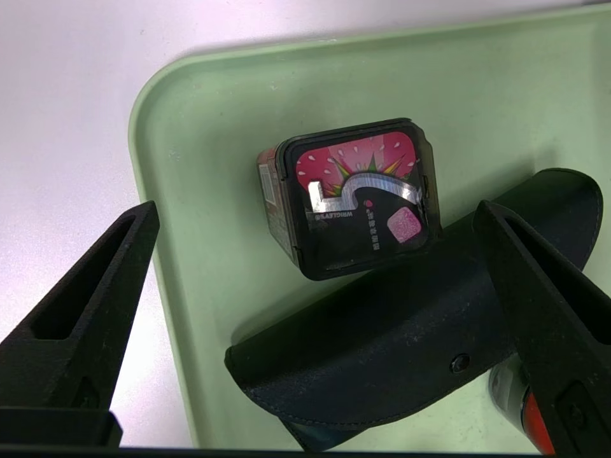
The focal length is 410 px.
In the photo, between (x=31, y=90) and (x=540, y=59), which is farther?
(x=540, y=59)

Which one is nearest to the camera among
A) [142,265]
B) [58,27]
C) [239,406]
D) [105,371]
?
[105,371]

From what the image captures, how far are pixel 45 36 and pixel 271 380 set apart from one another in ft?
0.561

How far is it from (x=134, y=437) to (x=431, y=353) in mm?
147

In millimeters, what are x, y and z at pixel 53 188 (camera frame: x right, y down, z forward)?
(-111, -18, 174)

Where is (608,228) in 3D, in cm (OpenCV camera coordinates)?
(16.2, 0.0, 23.1)

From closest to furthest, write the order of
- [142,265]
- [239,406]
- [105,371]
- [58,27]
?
1. [105,371]
2. [142,265]
3. [58,27]
4. [239,406]

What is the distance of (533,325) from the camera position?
90mm

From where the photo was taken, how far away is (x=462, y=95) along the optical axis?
20.4cm

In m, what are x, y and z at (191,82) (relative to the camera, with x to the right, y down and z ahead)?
(-0.050, -0.065, 0.179)

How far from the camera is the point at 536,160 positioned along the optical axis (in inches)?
8.54

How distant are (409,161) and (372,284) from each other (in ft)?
0.253

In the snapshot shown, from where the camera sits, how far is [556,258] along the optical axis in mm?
94

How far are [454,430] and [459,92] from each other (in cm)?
17.8

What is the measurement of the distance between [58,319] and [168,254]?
0.364 ft

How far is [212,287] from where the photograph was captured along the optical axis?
19.3cm

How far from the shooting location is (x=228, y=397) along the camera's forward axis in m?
0.202

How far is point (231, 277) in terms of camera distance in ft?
0.636

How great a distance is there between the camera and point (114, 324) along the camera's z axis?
3.35 inches

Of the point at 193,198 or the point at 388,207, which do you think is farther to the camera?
the point at 193,198

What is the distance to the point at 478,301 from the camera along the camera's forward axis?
0.178 meters

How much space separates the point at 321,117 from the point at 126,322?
0.437ft

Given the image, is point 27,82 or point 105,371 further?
point 27,82
